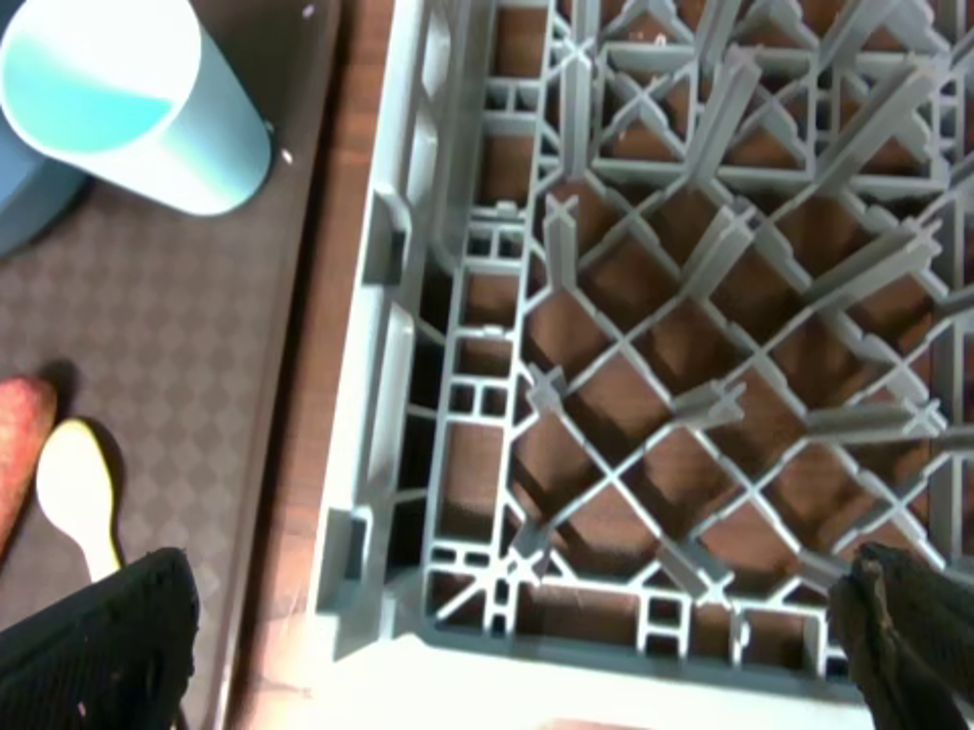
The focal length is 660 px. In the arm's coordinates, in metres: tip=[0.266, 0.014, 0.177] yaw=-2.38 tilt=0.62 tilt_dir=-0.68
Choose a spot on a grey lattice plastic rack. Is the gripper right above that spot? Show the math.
Grey lattice plastic rack: pixel (948, 122)
Spot straight below the gripper: (550, 525)
Error right in the image: about 0.170 m
Error up in the image: about 0.168 m
Image right, in the arm's axes = (cos(yaw), sin(yaw)) = (cos(-2.38), sin(-2.38)) = (-0.724, -0.690)
Image up, in the arm's axes = (-sin(yaw), cos(yaw)) = (0.690, -0.724)
Move = error right * image right + error up * image up = 0.170 * (-0.724, -0.690) + 0.168 * (0.690, -0.724) = (-0.007, -0.239) m
Goal = tip + move = (0.266, 0.014) + (-0.007, -0.239) = (0.259, -0.225) m
Length of the move = sqrt((-0.007)^2 + (-0.239)^2) = 0.239 m
Lined up (within 0.02 m)? 0.239 >= 0.02, so no
